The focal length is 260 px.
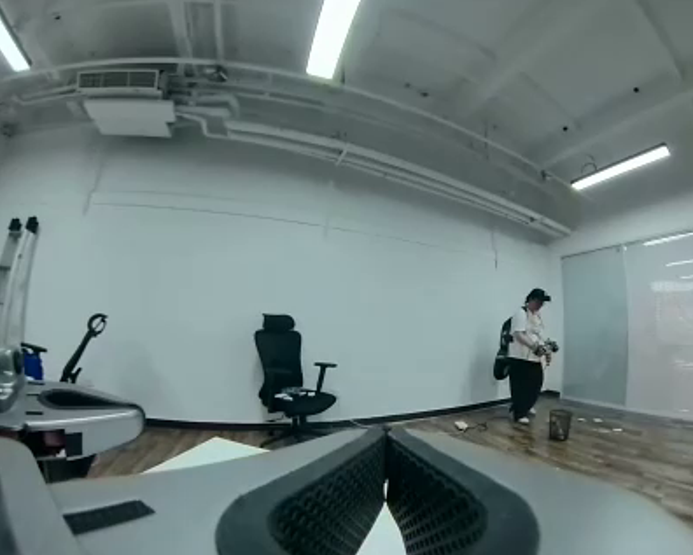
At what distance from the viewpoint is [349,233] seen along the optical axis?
2858mm

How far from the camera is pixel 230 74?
2.141 metres

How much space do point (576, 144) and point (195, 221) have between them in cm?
447.5

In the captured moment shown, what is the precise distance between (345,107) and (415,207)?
1.415 m

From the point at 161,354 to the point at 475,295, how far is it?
3.580 m

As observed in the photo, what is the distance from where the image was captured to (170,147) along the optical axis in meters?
2.458

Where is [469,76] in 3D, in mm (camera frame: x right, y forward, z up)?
(1201, 2223, 2149)

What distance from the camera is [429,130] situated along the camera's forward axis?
8.892 feet

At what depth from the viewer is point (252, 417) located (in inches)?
90.79

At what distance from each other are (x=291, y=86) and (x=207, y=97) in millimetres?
782

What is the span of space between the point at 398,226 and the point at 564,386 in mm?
3667

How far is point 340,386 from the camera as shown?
2585mm

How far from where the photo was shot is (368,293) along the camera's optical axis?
9.232ft

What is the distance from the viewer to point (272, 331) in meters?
2.354

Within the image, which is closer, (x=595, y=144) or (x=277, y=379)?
(x=277, y=379)

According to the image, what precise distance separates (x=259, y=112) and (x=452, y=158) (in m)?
2.402

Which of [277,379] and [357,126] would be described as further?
[357,126]

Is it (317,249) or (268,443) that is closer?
(268,443)

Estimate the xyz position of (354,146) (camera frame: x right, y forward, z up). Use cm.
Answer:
(4.9, 236.9, 123.3)

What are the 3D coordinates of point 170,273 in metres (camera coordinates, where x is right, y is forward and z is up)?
(-1.648, 2.311, 0.052)

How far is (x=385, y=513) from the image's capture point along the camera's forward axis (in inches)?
14.82
